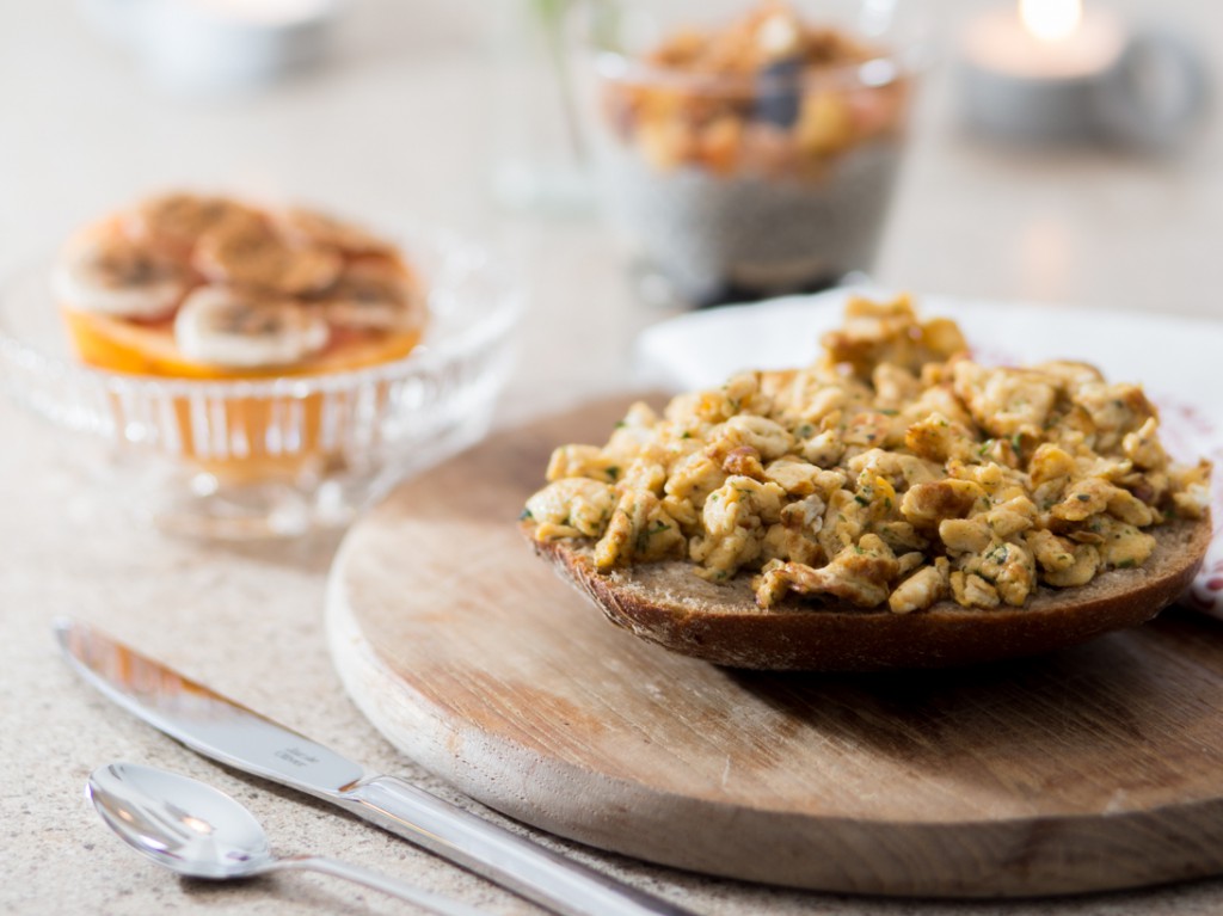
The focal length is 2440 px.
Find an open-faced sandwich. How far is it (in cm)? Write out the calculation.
Pixel: (879, 509)
Opposite edges: (522, 523), (1208, 495)
Size in the image = sqrt((1208 - 522)^2 + (523 - 495)^2) = 687 px
Physical size ≈ 12.3 cm
Depth = focal length * physical size / size in the image = 2440 * 12.3 / 687 = 43.7 cm
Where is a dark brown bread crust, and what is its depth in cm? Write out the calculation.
Pixel: (876, 631)
Opposite edges: (572, 582), (1188, 582)
Size in the image = 1188 - 572 = 616 px
Physical size ≈ 11.0 cm
Depth = focal length * physical size / size in the image = 2440 * 11.0 / 616 = 43.6 cm
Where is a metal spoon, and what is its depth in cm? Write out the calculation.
Pixel: (214, 832)
Opposite edges: (86, 790), (478, 914)
Size in the image = sqrt((478 - 86)^2 + (914 - 790)^2) = 411 px
Physical size ≈ 7.2 cm
Depth = focal length * physical size / size in the image = 2440 * 7.2 / 411 = 42.7 cm
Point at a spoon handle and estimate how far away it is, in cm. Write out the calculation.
Pixel: (376, 883)
Opposite edges: (278, 859), (479, 915)
Size in the image = sqrt((479 - 278)^2 + (915 - 859)^2) = 209 px
Physical size ≈ 3.5 cm
Depth = focal length * physical size / size in the image = 2440 * 3.5 / 209 = 40.9 cm
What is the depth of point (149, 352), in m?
0.549
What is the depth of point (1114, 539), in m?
0.442
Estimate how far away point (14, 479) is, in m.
0.587
